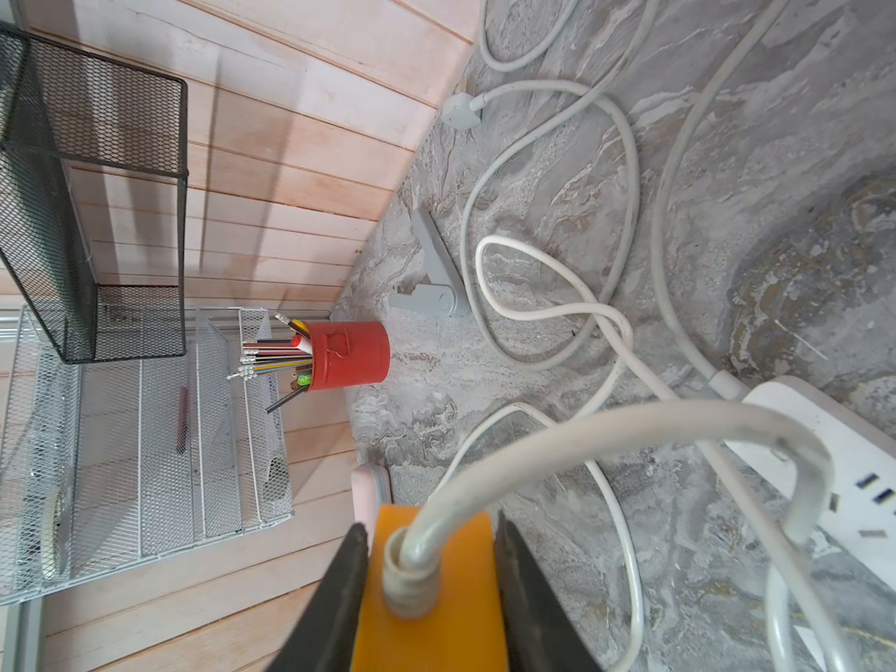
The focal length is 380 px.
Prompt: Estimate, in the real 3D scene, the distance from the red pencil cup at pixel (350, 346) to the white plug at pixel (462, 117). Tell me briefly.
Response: About 30.3 cm.

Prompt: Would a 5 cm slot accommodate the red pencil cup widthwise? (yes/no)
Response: No

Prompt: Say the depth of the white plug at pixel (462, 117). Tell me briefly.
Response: 37.7 cm.

